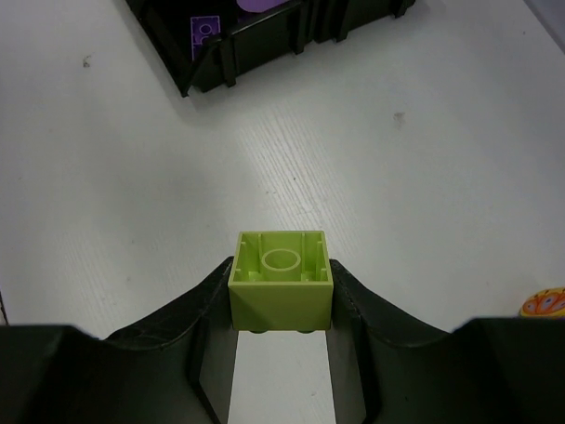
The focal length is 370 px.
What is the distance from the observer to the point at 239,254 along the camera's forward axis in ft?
0.421

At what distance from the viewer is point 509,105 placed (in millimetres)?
439

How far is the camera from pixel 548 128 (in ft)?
1.422

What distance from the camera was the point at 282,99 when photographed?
41.2 cm

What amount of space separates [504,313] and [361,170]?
0.661 ft

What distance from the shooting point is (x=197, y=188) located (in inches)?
14.62

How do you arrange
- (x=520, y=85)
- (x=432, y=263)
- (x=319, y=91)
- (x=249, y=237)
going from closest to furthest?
(x=249, y=237) → (x=432, y=263) → (x=319, y=91) → (x=520, y=85)

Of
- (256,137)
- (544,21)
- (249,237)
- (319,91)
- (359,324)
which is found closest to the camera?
(359,324)

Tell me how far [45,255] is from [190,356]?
0.337 metres

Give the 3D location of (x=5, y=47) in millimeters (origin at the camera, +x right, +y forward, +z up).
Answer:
(-307, 401, 182)

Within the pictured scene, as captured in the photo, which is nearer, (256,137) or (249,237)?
(249,237)

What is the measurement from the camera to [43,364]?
0.111 ft

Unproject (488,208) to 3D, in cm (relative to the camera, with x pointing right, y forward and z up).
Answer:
(22.3, 39.4, 0.4)

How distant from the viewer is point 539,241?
0.388 m

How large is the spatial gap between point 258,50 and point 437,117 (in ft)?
0.711

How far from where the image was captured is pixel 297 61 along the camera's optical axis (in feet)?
1.410

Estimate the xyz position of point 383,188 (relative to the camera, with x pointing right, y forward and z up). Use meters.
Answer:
(0.107, 0.390, 0.025)

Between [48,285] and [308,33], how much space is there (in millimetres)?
370

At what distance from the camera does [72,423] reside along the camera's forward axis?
0.039 meters

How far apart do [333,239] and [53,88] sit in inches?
13.37

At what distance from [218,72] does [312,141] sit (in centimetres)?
12.2

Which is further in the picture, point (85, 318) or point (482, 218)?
point (482, 218)

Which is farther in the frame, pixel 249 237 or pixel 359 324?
pixel 249 237
